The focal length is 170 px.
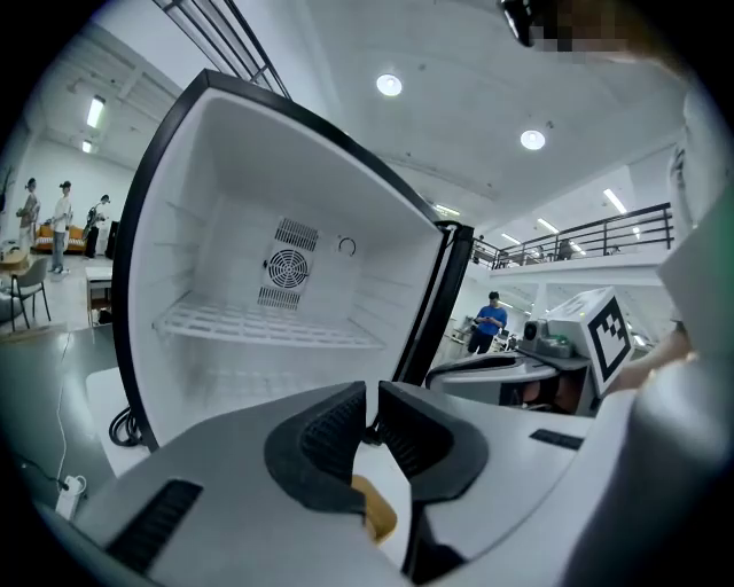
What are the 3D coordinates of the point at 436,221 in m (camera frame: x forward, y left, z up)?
(0.276, -0.116, 0.128)

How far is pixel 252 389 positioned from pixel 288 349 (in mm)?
124

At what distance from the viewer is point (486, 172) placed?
3623mm

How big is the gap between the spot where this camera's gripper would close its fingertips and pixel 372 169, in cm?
21.7

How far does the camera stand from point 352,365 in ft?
1.293

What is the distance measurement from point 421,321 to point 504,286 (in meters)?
6.137

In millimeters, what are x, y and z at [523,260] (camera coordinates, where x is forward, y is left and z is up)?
(3952, -4400, 988)

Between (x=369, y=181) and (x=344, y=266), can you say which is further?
(x=344, y=266)

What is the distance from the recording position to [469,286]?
5.273 meters

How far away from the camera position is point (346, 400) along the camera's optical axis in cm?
8.2

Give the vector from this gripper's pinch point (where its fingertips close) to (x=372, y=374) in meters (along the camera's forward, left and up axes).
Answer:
(0.234, 0.003, -0.113)

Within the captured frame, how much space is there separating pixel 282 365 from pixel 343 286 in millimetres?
251

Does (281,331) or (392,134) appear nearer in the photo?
(281,331)

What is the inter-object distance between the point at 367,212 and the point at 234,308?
28.9 centimetres

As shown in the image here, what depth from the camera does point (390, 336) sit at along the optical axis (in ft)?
1.087

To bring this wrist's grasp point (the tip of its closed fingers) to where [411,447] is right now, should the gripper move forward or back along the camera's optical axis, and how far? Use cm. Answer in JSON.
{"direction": "back", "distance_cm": 3.8}

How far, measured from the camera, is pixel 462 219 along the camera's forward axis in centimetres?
560.1

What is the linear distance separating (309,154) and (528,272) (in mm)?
5087

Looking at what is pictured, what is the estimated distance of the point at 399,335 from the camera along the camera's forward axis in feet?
1.040

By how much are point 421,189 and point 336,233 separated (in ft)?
20.968

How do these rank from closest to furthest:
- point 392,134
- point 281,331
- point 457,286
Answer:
point 281,331
point 457,286
point 392,134

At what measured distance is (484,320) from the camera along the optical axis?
8.706ft

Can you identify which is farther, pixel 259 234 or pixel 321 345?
pixel 259 234

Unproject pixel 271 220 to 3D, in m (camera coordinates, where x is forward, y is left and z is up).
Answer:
(0.303, 0.196, 0.149)

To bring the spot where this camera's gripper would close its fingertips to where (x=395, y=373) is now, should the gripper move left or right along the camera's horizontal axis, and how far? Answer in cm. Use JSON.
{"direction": "right", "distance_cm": 4.1}

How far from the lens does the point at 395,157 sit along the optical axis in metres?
4.490

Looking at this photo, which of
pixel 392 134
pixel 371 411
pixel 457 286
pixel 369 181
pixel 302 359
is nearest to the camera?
pixel 369 181
